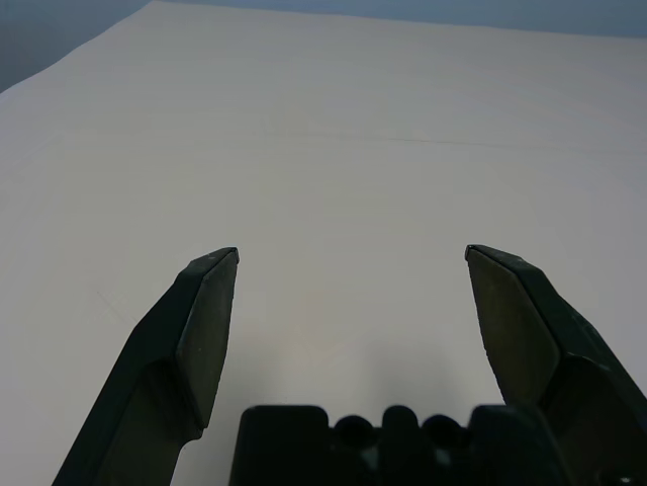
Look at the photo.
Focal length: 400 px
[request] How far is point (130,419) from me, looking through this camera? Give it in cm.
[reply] 6.9 cm.
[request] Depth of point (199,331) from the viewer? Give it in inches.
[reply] 3.6 in.
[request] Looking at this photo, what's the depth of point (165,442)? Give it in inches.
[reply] 3.2 in.
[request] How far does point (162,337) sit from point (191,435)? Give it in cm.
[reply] 2.6 cm.
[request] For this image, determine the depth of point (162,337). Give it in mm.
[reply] 80 mm.
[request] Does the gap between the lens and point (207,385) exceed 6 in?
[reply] No.
